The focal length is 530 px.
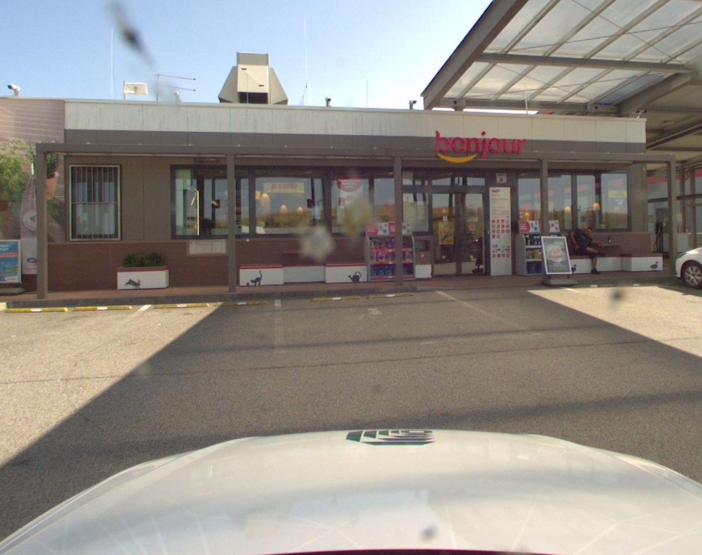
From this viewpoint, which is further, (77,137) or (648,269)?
(648,269)

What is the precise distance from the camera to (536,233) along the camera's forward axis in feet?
45.0

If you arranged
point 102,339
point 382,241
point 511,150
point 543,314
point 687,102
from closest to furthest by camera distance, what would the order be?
1. point 102,339
2. point 543,314
3. point 511,150
4. point 382,241
5. point 687,102

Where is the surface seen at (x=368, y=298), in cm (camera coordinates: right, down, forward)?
(39, 40, 1086)

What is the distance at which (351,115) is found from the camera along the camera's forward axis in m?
13.2

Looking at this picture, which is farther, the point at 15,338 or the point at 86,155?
the point at 86,155

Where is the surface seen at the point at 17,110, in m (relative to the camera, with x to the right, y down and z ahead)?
(-7.44, -3.73, 12.00)

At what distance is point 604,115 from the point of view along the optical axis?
16697 millimetres

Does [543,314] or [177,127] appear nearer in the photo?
[543,314]

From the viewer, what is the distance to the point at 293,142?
42.6 ft

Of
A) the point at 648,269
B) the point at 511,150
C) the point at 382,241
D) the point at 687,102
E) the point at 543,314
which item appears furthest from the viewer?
the point at 687,102

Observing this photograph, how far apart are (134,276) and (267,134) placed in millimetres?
4473

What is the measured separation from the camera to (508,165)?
547 inches

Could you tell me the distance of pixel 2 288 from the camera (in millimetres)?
12170

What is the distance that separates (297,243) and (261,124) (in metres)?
3.01

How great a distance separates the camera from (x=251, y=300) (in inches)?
439

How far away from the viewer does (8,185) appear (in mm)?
12084

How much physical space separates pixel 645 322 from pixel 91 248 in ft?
37.6

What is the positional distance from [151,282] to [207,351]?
6068mm

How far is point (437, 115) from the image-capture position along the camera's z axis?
1351 centimetres

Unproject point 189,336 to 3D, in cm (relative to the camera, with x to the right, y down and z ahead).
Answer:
(-224, 80, 767)

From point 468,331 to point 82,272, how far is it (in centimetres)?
929

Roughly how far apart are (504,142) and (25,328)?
10.1 meters
